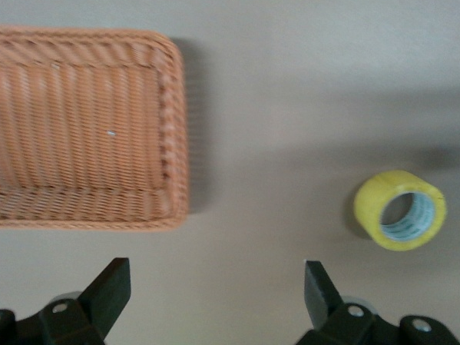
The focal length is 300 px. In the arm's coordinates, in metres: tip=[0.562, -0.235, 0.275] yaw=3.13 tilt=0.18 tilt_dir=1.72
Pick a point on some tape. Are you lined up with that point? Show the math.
Tape: pixel (372, 202)
Spot straight below the gripper: (223, 156)
Error right in the picture: about 0.206 m
Error up in the picture: about -0.062 m
Picture right, in the arm's axes = (cos(yaw), sin(yaw)) = (cos(3.13), sin(3.13)) = (-1.000, 0.012)
Picture up, in the arm's axes = (-sin(yaw), cos(yaw)) = (-0.012, -1.000)
Move = error right * picture right + error up * picture up = 0.206 * (-1.000, 0.012) + (-0.062) * (-0.012, -1.000) = (-0.205, 0.064) m
Goal = tip + move = (0.562, -0.235) + (-0.205, 0.064) = (0.357, -0.171) m
Distance to move = sqrt((-0.205)^2 + 0.064^2) = 0.215 m
Lined up (within 0.02 m)? 0.215 >= 0.02, so no
